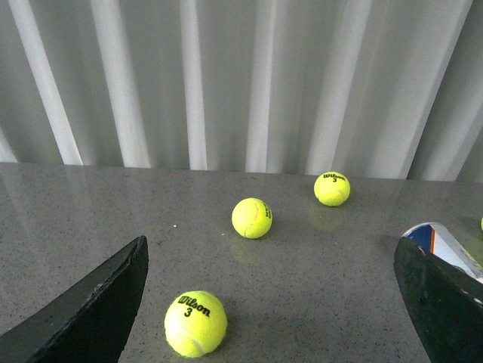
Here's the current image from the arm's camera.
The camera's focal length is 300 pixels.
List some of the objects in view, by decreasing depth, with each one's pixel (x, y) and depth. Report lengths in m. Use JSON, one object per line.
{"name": "yellow tennis ball", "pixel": [332, 188], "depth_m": 0.577}
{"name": "yellow tennis ball", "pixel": [251, 218], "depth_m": 0.477}
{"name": "white blue can", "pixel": [435, 238], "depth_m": 0.407}
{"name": "yellow tennis ball", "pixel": [195, 324], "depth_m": 0.310}

